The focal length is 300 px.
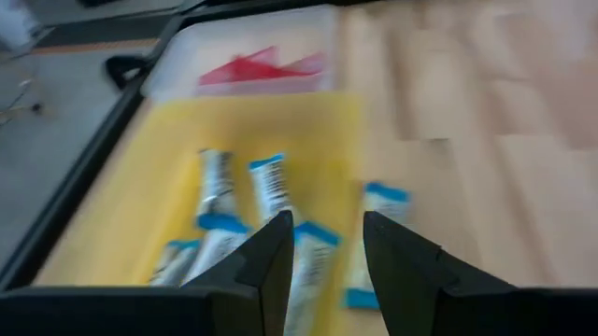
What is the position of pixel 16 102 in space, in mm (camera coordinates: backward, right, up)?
(-2344, -2230, 538)

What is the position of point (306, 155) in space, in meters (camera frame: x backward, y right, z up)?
(-0.289, 0.004, 0.015)

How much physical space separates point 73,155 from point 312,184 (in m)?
2.07

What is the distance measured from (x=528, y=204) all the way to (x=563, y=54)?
7.74 inches

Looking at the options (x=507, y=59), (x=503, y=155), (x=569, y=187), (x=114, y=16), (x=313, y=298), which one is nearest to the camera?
(x=313, y=298)

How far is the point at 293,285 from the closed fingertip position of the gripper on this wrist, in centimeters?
10.1

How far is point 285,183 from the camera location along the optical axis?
27.3 centimetres

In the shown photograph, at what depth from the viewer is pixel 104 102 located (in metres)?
2.09

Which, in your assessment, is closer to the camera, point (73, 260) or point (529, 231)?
point (529, 231)

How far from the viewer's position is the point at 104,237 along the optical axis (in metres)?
0.25

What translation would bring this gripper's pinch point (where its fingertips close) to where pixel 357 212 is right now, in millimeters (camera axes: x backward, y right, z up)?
(-133, 35, -14)

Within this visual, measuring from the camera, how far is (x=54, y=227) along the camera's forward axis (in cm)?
27.9

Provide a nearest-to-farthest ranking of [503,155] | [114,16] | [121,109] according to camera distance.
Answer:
[503,155] → [121,109] → [114,16]

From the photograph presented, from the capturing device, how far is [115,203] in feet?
0.79

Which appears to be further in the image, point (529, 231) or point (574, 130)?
point (574, 130)

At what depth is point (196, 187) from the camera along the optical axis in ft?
0.95

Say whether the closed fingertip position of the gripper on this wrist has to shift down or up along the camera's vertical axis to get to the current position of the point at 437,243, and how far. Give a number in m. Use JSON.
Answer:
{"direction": "down", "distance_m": 0.033}

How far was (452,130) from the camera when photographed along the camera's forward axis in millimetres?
276

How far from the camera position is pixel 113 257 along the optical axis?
23.9 cm

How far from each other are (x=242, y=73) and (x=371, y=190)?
186 mm

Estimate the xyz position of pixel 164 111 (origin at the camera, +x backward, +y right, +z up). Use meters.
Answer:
(-0.275, -0.125, 0.054)

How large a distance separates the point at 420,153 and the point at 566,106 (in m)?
0.14

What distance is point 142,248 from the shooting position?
25.7cm

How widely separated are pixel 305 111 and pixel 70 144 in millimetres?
2179

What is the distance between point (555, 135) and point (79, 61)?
326.2 centimetres

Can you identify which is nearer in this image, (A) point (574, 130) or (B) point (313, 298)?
(B) point (313, 298)

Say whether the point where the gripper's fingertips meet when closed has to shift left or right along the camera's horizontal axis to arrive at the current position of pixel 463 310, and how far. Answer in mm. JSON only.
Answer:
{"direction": "right", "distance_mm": 17}
